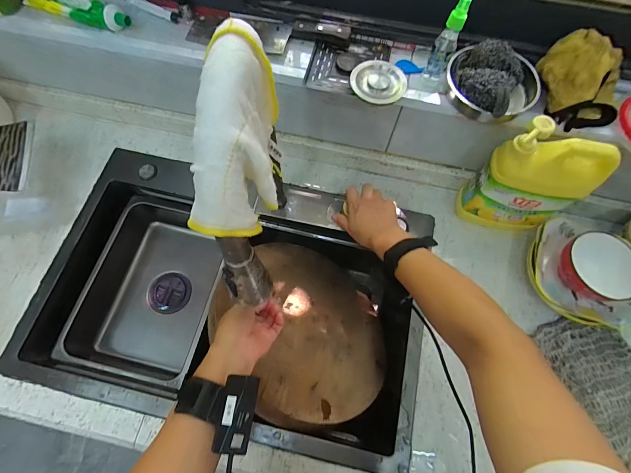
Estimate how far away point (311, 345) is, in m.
0.628
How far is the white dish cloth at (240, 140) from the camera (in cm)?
27.8
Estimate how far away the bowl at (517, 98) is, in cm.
49.0
